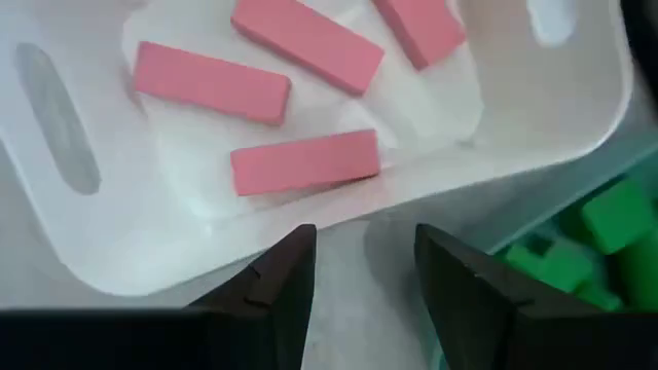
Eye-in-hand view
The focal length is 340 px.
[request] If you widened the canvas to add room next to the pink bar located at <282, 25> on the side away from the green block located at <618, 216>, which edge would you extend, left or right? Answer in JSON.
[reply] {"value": "left"}
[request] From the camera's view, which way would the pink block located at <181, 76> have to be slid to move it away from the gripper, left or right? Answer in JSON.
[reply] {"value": "left"}
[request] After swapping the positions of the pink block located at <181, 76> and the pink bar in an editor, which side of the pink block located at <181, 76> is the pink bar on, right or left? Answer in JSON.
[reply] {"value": "left"}
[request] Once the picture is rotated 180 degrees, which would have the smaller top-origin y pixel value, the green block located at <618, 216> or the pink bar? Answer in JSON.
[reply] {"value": "the green block"}
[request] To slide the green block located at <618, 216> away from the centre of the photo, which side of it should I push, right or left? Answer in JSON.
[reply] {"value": "left"}
